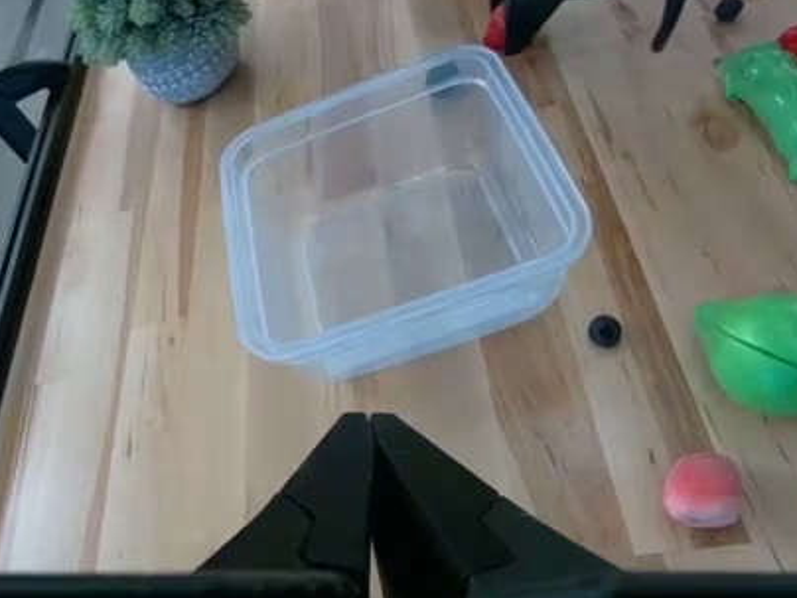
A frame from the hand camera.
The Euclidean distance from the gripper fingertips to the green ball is 21cm.
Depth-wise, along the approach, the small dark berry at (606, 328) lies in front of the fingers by 20cm.
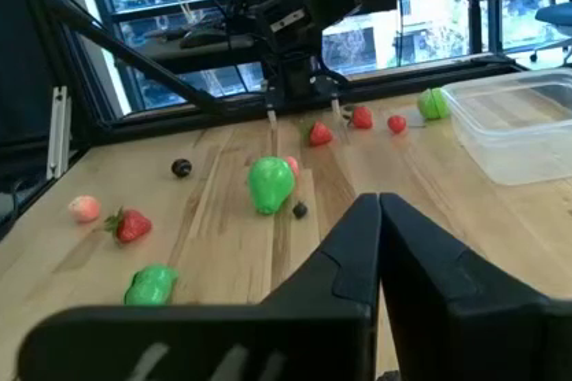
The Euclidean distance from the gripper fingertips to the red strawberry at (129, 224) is 41cm.
